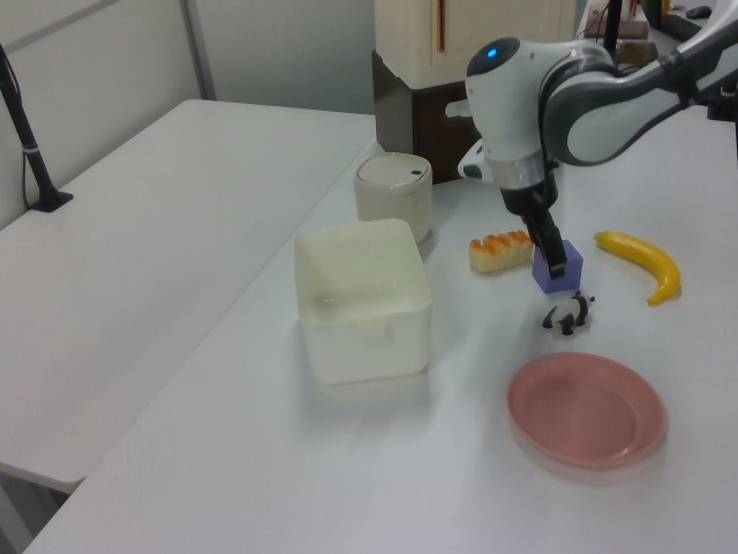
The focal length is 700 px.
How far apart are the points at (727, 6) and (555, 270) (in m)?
0.399
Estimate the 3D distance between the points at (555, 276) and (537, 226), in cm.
8.7
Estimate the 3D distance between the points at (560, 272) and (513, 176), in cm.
18.0
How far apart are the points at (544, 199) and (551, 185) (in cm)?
2.1
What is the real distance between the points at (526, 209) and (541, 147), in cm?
9.7
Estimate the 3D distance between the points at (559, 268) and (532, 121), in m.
0.235
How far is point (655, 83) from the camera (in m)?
0.745
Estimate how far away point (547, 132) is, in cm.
80.1
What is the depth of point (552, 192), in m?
0.952
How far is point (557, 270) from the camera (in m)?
1.004
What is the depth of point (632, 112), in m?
0.759
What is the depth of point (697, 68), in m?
0.738
